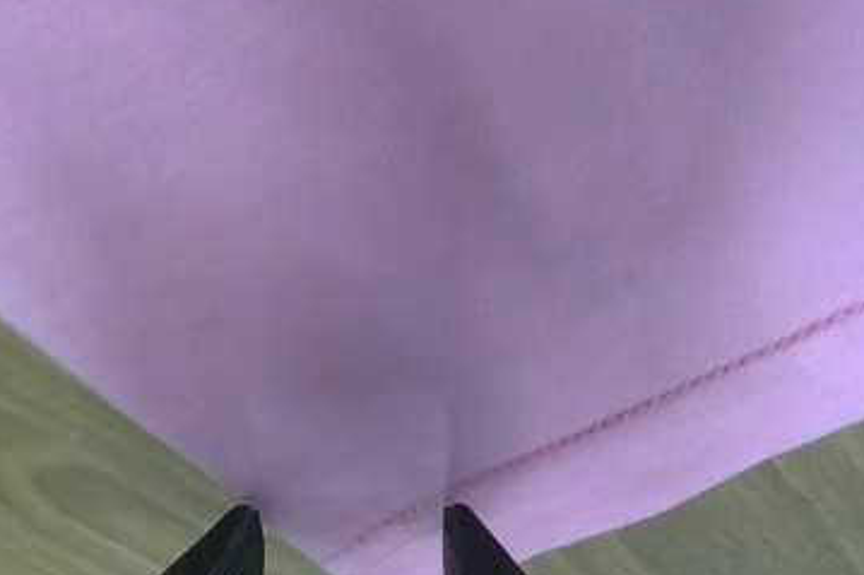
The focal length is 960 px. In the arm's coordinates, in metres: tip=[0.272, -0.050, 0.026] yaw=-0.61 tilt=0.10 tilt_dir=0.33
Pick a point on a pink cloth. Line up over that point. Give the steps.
Pink cloth: at (525, 167)
Going straight down, the gripper lands at: (348, 502)
Offset right in the picture ≈ 0.024 m
Offset up in the picture ≈ 0.060 m
Picture right, in the arm's axes = (cos(yaw), sin(yaw)) = (cos(-0.61), sin(-0.61)) = (0.820, -0.573)
Picture up, in the arm's axes = (-sin(yaw), cos(yaw)) = (0.573, 0.820)
Move = offset right × picture right + offset up × picture up = 0.024 × (0.820, -0.573) + 0.060 × (0.573, 0.820) = (0.054, 0.035) m
Goal = tip + move = (0.272, -0.050) + (0.054, 0.035) = (0.326, -0.015) m
Distance to move = √(0.054² + 0.035²) = 0.064 m
Lined up before moving (within 0.02 m)? 0.064 ≥ 0.02, so no
